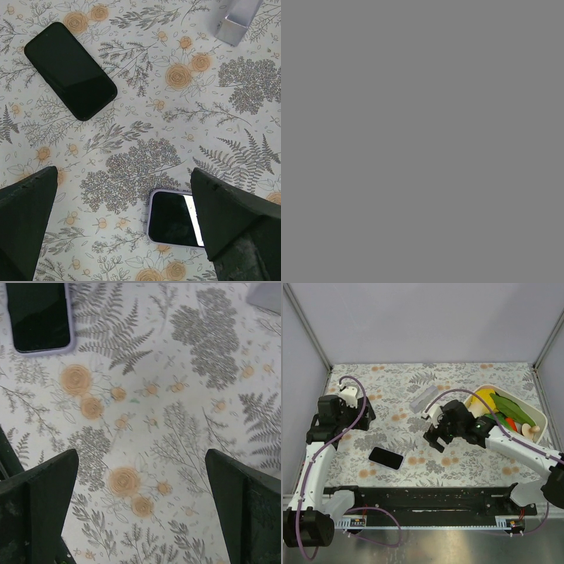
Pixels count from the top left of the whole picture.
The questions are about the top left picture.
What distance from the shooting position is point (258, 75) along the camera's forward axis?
0.357 metres

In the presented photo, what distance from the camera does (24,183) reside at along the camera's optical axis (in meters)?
0.105

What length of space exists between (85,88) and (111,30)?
10.4 cm

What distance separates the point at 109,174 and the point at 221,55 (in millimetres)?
249

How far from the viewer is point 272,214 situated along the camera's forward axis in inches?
3.07

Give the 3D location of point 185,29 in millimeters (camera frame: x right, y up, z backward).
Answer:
(69, 172, -359)

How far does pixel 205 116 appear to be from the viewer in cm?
34.7

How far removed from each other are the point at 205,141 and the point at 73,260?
25.8cm

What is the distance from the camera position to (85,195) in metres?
0.329

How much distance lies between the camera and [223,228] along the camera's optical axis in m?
0.101

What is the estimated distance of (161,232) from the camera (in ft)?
1.046

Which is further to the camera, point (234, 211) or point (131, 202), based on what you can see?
point (131, 202)

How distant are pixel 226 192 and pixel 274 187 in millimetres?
290

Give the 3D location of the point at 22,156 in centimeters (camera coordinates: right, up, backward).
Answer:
(-17.8, -2.3, -33.1)

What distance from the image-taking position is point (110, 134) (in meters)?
0.339

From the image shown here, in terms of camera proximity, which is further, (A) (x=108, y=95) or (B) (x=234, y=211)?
(A) (x=108, y=95)

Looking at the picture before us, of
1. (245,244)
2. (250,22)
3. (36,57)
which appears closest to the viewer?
(245,244)
